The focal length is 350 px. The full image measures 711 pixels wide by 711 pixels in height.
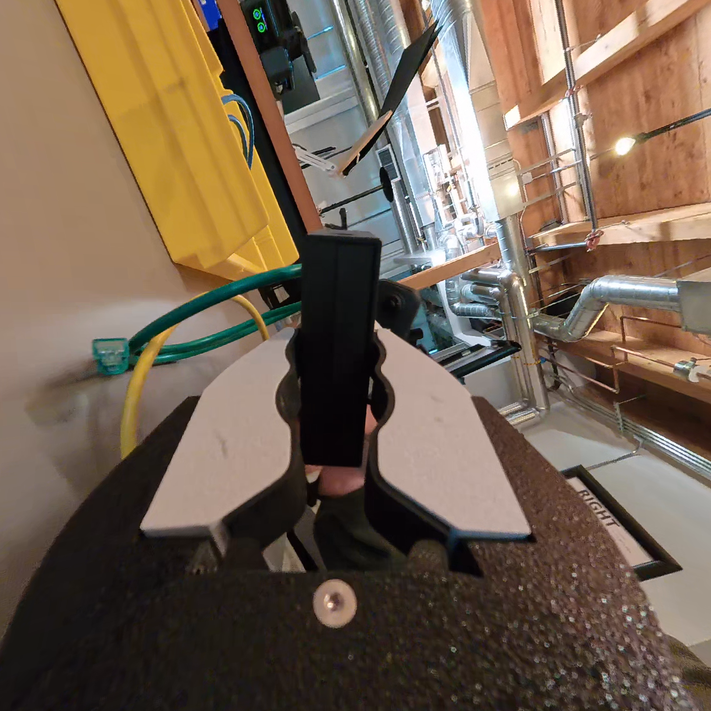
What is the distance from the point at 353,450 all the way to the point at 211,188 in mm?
291

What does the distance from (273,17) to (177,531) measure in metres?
0.878

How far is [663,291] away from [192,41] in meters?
2.776

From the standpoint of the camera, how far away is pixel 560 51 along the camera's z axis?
3154 millimetres

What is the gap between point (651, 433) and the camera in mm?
3030

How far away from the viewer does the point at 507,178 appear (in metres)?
3.481

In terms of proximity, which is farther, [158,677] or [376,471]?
[376,471]

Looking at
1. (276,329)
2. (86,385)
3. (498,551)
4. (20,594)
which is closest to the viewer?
(498,551)

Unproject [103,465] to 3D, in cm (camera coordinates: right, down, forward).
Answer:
(-12.2, 5.3, 16.2)

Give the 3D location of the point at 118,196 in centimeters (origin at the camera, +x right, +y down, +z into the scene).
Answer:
(-19.2, -12.8, 27.8)

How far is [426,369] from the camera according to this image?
0.342ft

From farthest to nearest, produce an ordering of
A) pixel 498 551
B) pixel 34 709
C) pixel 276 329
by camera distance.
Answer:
pixel 276 329
pixel 498 551
pixel 34 709

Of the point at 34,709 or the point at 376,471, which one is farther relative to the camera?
the point at 376,471

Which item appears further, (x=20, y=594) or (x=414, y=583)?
(x=20, y=594)

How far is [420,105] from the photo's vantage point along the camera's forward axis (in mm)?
5038

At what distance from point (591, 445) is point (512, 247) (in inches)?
81.82

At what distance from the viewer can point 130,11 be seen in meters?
0.296

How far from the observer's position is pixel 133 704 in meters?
0.038

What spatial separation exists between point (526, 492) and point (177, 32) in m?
0.417

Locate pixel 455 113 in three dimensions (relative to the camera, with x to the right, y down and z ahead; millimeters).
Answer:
(1219, -3006, 4534)

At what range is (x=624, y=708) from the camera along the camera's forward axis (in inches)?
1.62

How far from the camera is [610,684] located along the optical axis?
0.043 meters

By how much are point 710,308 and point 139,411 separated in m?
2.670
